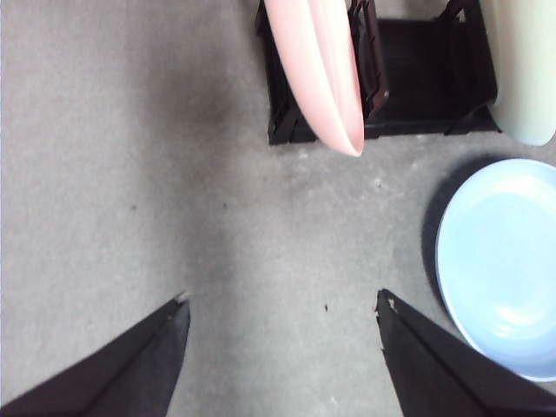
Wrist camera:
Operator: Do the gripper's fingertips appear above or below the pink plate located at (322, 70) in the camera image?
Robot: The gripper's fingertips appear below the pink plate located at (322, 70) in the camera image.
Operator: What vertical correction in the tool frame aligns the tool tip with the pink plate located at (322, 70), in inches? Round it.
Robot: Move 3 inches up.
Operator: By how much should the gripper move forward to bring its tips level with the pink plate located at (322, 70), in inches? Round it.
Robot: Something like 5 inches.
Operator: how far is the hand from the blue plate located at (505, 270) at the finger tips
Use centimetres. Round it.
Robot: Something like 34 centimetres.
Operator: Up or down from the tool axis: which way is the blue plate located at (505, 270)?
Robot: Go down.
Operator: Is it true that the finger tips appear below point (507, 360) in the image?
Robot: No.
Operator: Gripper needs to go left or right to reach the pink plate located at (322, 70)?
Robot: Right.
